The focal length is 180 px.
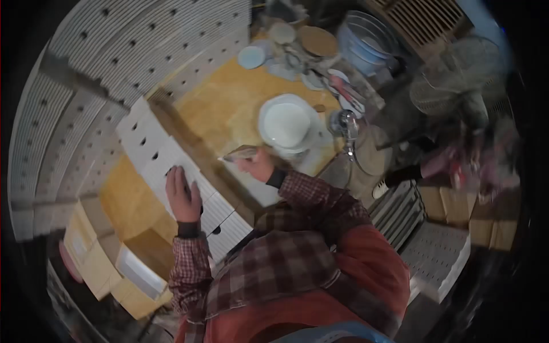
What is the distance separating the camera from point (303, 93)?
626 mm

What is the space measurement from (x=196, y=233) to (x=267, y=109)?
0.429 meters

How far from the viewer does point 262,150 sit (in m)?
0.375

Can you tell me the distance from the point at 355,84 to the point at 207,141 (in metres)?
0.669

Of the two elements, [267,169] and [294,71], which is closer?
[267,169]

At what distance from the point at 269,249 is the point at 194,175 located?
0.822ft

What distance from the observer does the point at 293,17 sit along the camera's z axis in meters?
0.559

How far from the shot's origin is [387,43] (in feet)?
1.864

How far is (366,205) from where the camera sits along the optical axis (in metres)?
1.273

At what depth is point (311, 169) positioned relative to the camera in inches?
24.15

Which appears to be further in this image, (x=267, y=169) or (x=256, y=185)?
(x=256, y=185)

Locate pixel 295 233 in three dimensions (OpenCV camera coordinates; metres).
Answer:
(0.051, 0.127, 0.310)

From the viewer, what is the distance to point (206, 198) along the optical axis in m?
0.398

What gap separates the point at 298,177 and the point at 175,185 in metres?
0.279

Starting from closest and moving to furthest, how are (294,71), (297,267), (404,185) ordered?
(297,267) → (294,71) → (404,185)

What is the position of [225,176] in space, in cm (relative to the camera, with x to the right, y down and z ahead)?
(-13.6, 3.4, 55.7)

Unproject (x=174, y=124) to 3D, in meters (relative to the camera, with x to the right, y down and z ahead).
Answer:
(-0.330, -0.143, 0.545)

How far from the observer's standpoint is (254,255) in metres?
0.275

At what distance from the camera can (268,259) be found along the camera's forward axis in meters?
0.253

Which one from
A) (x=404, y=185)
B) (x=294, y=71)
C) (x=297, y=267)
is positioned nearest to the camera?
(x=297, y=267)

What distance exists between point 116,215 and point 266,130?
73.1cm

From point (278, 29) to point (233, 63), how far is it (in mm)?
286
